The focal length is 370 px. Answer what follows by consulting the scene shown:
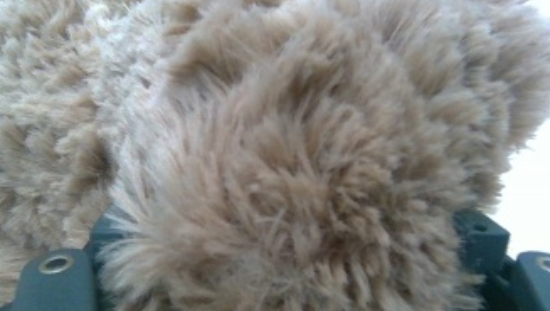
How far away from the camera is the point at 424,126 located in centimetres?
7.2

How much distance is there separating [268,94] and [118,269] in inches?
1.78

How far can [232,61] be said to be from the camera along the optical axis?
75 mm

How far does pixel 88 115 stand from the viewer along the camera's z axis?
0.09 meters

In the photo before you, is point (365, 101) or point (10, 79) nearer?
point (365, 101)

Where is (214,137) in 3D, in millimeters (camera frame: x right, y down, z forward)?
(-12, -4, 72)

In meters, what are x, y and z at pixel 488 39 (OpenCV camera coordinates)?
(0.041, -0.023, 0.075)

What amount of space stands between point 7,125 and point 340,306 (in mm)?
111

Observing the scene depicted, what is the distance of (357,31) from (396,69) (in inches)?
0.43

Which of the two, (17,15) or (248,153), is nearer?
(248,153)

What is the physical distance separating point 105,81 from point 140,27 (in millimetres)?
17

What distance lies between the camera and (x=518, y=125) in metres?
0.08

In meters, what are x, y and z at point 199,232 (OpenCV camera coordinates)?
(-0.014, 0.015, 0.068)

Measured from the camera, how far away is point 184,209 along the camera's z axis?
0.228 feet

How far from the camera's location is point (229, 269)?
6.8cm

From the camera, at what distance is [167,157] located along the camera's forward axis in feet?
0.24

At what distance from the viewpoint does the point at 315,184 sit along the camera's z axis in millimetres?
69

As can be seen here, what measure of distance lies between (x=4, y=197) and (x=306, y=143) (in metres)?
0.12

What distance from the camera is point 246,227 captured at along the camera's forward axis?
0.224ft

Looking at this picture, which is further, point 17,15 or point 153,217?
point 17,15

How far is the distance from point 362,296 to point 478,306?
0.03 metres
